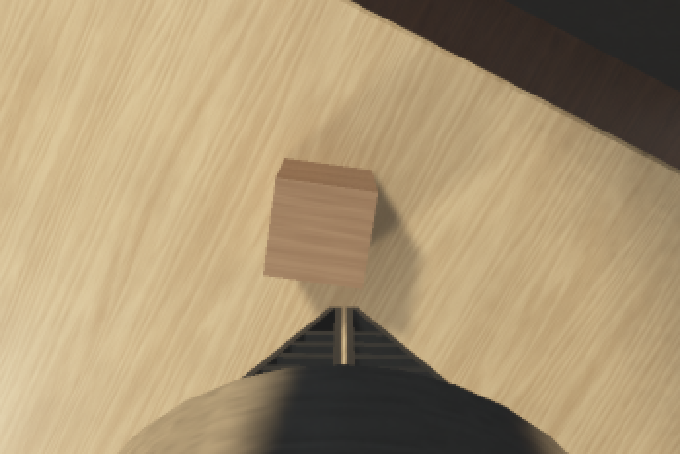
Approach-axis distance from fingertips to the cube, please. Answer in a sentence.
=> Moving straight along its axis, the tool tip reaches the level of the cube after 7cm.
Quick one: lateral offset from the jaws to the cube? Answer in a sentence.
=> The TCP must translate sideways to align with the cube, by 1cm to the left.
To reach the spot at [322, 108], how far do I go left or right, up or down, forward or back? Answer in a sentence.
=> The three-part move needed to put the fingertips on the spot at [322, 108] is 1cm to the left, 4cm up and 11cm forward.
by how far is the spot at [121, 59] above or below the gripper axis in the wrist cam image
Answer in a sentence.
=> The gripper-frame vertical offset from the gripper line to the spot at [121, 59] comes out to 6cm up.
